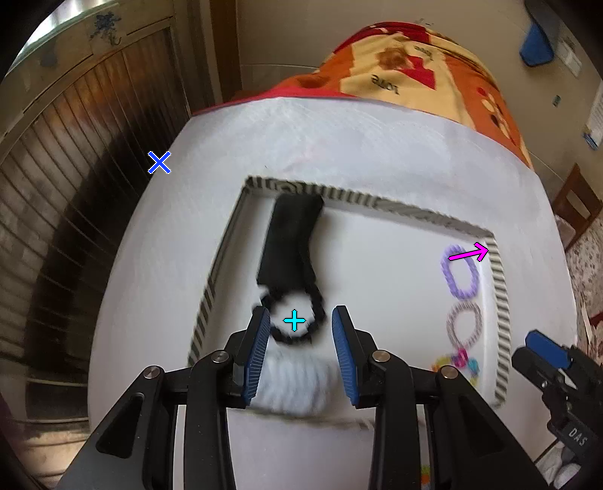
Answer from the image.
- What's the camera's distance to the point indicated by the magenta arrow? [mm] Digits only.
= 247
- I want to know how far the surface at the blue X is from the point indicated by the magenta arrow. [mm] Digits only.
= 606
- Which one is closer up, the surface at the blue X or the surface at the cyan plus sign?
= surface at the cyan plus sign
